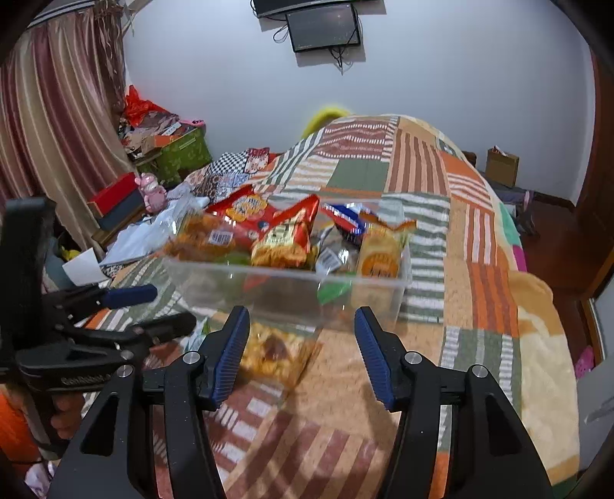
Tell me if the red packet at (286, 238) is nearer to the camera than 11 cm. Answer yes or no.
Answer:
no
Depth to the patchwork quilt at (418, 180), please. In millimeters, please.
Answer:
about 393 mm
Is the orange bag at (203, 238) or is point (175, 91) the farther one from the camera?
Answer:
point (175, 91)
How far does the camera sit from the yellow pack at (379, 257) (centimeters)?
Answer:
about 18.6 cm
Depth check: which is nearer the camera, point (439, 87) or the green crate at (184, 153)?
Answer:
point (439, 87)
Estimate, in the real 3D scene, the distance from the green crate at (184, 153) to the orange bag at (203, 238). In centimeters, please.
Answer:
about 154.7 cm
